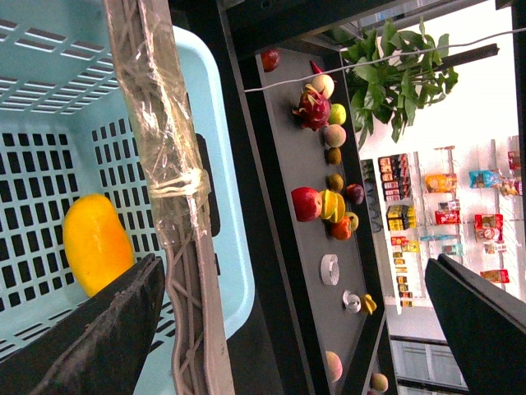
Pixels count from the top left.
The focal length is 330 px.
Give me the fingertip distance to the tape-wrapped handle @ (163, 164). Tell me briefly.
About 5.1 cm from the tape-wrapped handle.
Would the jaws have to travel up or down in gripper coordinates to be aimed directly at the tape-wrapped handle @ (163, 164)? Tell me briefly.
Go up.
